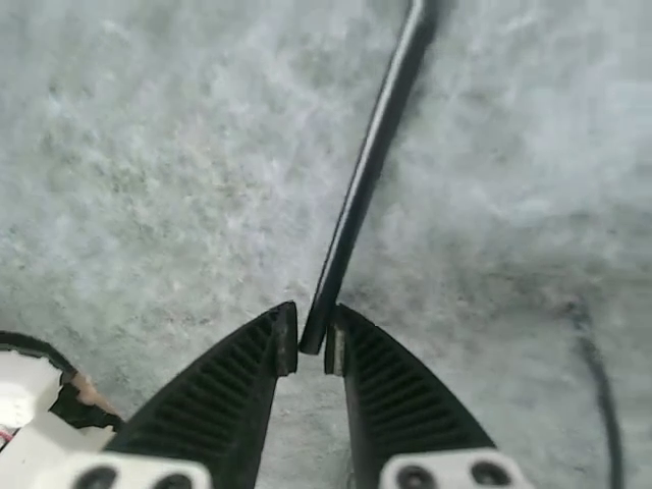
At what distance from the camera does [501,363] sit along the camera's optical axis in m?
0.13

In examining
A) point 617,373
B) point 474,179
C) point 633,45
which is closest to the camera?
point 633,45

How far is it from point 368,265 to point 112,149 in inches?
2.87

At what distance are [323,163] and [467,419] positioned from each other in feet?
0.20

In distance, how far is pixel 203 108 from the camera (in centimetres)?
10.7

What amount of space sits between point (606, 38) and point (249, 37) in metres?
0.07

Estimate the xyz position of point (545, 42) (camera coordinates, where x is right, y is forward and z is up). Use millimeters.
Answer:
(40, 83, 35)

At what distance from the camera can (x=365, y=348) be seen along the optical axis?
10.9 cm

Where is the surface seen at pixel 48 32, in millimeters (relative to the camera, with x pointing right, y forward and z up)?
(-60, 103, 46)

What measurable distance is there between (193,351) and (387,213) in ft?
0.30

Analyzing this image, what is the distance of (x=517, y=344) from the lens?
12.6 centimetres

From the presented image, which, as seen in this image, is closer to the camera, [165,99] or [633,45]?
[633,45]

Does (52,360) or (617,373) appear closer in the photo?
(617,373)

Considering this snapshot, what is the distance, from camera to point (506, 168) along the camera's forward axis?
0.10 metres

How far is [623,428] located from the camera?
135mm

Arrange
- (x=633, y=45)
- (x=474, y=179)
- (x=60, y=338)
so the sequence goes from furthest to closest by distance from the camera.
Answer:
1. (x=60, y=338)
2. (x=474, y=179)
3. (x=633, y=45)

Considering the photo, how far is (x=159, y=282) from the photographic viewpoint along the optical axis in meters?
0.14

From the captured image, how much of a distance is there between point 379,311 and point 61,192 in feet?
0.32

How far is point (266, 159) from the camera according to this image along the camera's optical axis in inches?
4.35

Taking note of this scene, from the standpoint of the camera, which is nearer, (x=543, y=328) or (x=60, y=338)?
(x=543, y=328)

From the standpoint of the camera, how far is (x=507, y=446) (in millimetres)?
153

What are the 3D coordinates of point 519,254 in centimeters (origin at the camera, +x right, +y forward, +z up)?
(4.6, 10.8, -0.3)
